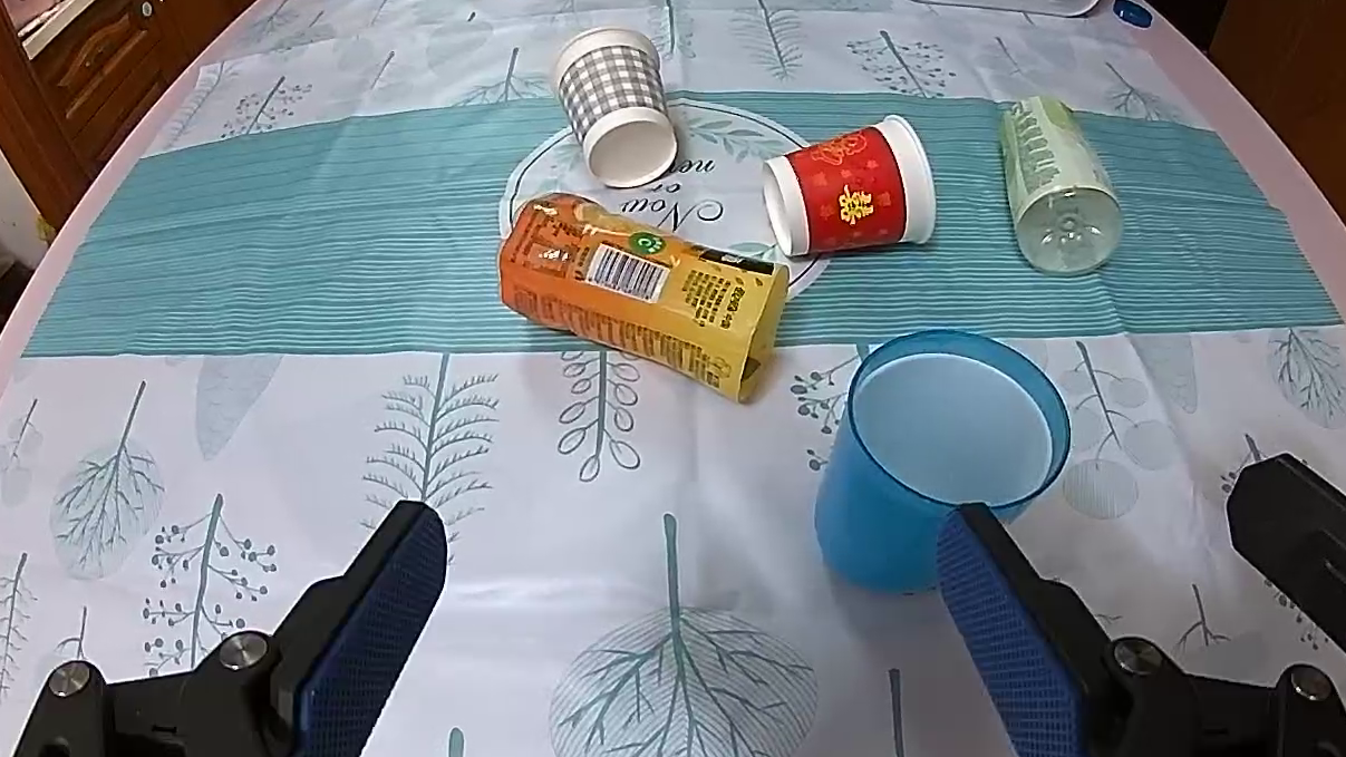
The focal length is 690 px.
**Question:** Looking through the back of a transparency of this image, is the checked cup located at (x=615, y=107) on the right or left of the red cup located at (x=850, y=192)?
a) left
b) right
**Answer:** b)

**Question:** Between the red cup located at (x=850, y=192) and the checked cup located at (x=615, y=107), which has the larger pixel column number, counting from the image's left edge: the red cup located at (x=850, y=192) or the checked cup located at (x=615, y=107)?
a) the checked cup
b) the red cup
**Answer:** b)

